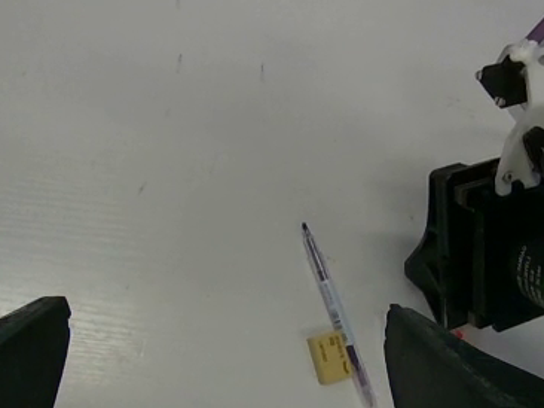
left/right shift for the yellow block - Right: 60 millimetres
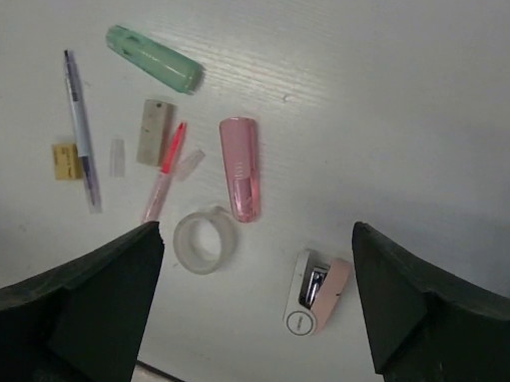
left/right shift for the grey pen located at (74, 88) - Left: 169 millimetres
